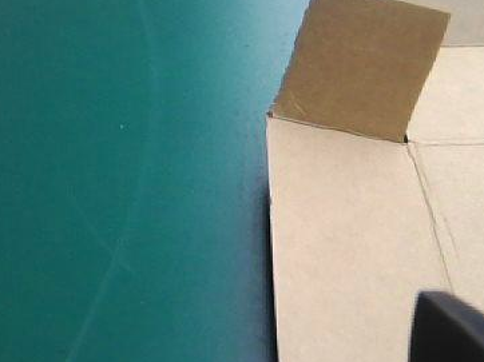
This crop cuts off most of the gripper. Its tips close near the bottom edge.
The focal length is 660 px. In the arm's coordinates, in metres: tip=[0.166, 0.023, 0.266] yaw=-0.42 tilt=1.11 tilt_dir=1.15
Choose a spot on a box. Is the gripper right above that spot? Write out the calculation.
Box: pixel (448, 167)
Spot straight below the gripper: below the picture
Gap right in the picture ≈ 0.173 m
Gap up in the picture ≈ 0.229 m
Picture right, in the arm's axes = (cos(yaw), sin(yaw)) = (cos(-0.42), sin(-0.42)) = (0.913, -0.408)
Picture up, in the arm's axes = (-sin(yaw), cos(yaw)) = (0.408, 0.913)
Move = gap right × picture right + gap up × picture up = 0.173 × (0.913, -0.408) + 0.229 × (0.408, 0.913) = (0.251, 0.138) m
Goal = tip + move = (0.166, 0.023) + (0.251, 0.138) = (0.417, 0.161) m
Distance to move = √(0.251² + 0.138²) = 0.286 m
Lined up (within 0.02 m)? 0.286 ≥ 0.02, so no
